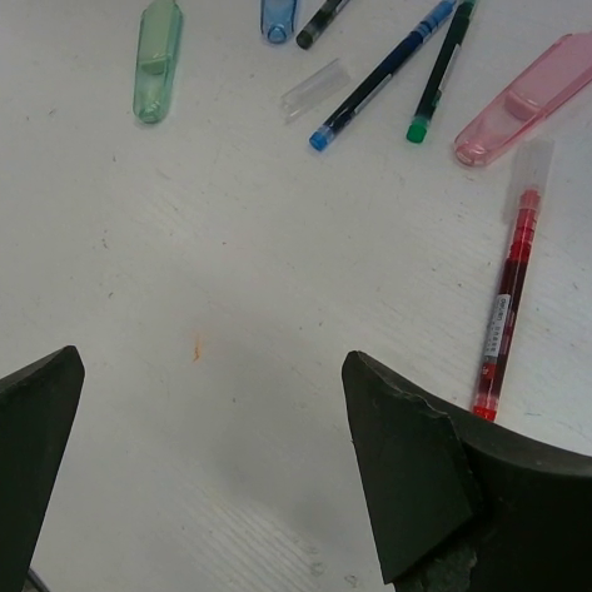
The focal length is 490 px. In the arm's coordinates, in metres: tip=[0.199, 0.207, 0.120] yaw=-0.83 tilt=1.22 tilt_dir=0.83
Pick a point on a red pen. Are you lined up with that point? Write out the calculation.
Red pen: at (536, 155)
Going straight down, the gripper lands at: (271, 404)
Error right in the image ≈ 0.137 m
Error up in the image ≈ 0.117 m
Image right, in the arm's axes = (cos(yaw), sin(yaw)) = (cos(-0.83), sin(-0.83)) = (0.675, -0.738)
Image up, in the arm's axes = (-sin(yaw), cos(yaw)) = (0.738, 0.675)
Move = error right × image right + error up × image up = 0.137 × (0.675, -0.738) + 0.117 × (0.738, 0.675) = (0.179, -0.022) m
Goal = tip + move = (0.199, 0.207) + (0.179, -0.022) = (0.378, 0.185) m
Distance to move = √(0.179² + (-0.022)²) = 0.180 m
Lined up (within 0.02 m)? 0.180 ≥ 0.02, so no
